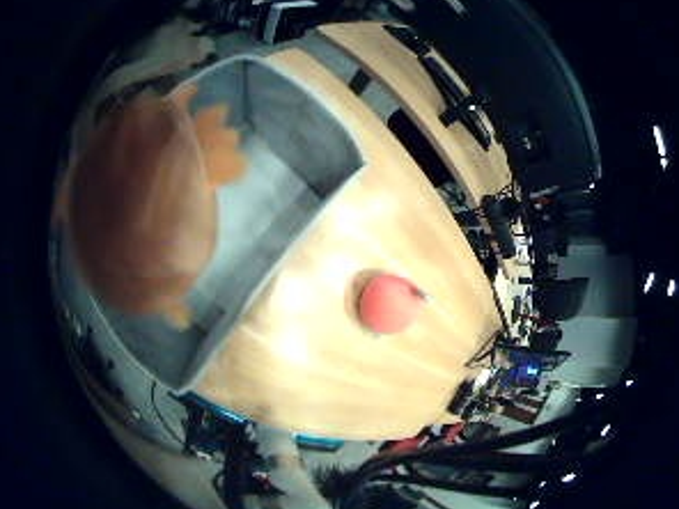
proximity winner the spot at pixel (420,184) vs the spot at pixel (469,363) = the spot at pixel (420,184)
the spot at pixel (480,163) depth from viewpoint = 44.9 cm
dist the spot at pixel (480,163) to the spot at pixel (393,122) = 48.1 cm
